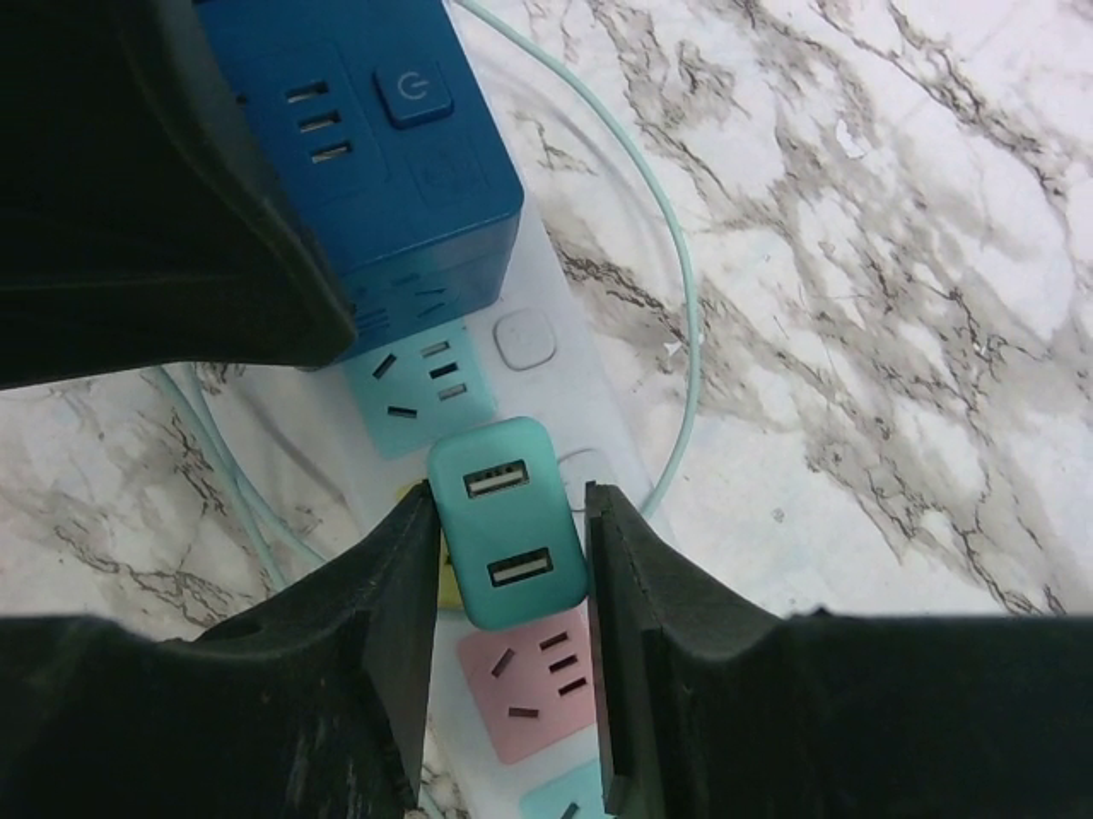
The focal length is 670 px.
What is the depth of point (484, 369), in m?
0.200
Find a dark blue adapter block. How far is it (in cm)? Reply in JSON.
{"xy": [359, 94], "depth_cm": 12.5}
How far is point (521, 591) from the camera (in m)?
0.129
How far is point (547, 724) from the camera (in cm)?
18.7
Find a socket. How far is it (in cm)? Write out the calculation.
Pixel: (419, 388)
Edges: (362, 413), (479, 366)
Size in pixels = sqrt((479 - 362)**2 + (413 - 366)**2) = 126 px
Physical size ~ 3.6 cm
Depth = focal length * physical size / size in pixels = 670 * 3.6 / 126 = 19.1 cm
